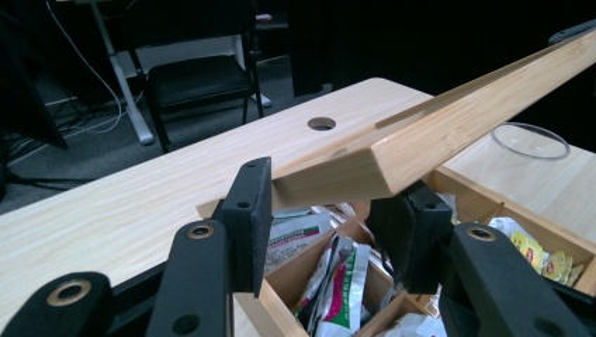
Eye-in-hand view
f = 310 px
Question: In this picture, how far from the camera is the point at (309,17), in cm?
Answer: Roughly 142.4 centimeters

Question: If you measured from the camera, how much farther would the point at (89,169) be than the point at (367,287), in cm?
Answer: Roughly 127.2 centimeters

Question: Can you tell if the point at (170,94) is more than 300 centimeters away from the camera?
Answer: No

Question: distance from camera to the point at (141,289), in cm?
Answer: Roughly 6.4 centimeters

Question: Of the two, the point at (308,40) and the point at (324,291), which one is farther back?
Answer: The point at (308,40)

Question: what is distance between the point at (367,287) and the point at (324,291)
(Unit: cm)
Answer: Roughly 4.0 centimeters

